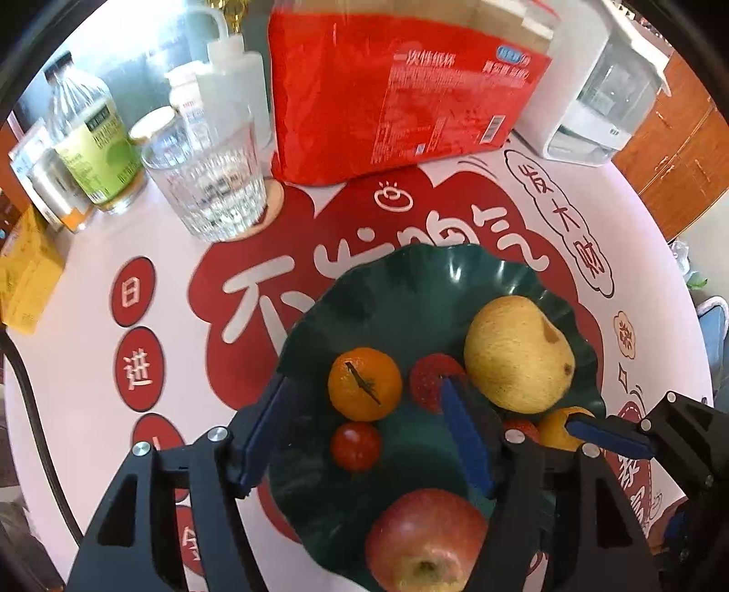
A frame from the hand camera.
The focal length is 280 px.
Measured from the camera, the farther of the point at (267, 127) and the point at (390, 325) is the point at (267, 127).
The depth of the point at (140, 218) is 7.8 inches.
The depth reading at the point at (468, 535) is 3.5 inches.
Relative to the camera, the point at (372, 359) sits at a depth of 5.5 inches.
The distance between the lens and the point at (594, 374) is 6.3 inches.
